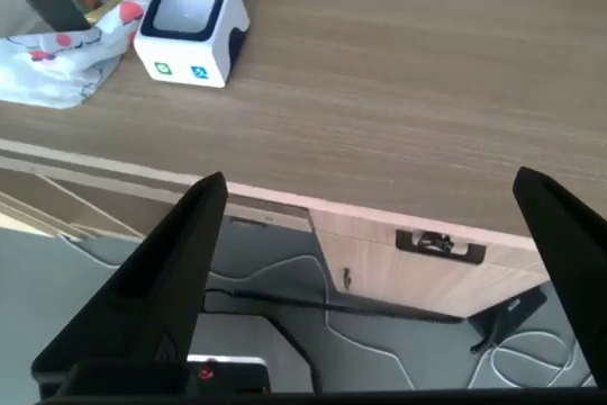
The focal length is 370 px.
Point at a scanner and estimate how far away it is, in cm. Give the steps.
Location: (192, 42)
Edge pixels: (132, 43), (244, 43)
Span in pixels = 244 − 132 = 112 px
Physical span ≈ 12.6 cm
Distance = focal length × physical span / span in pixels = 370 × 12.6 / 112 = 41.6 cm
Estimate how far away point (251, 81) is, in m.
0.44
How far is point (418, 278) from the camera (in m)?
0.66
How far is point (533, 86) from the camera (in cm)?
42.5
